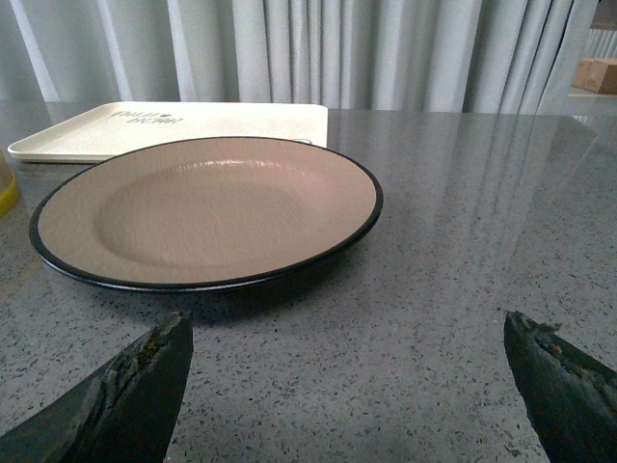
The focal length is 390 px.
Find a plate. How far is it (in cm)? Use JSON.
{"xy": [207, 208], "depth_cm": 30.5}
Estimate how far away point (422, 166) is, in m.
0.446
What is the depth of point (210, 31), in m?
0.663
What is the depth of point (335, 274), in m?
0.260
